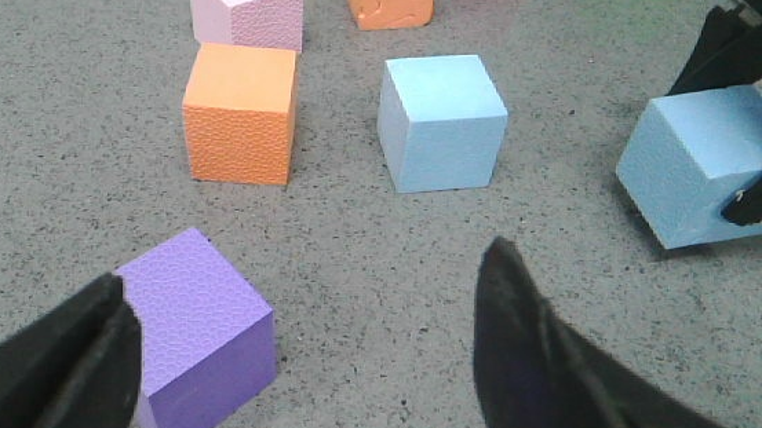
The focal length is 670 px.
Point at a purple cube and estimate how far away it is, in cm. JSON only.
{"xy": [208, 330], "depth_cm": 27.2}
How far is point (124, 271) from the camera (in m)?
0.291
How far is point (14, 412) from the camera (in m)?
0.075
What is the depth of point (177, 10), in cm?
54.8
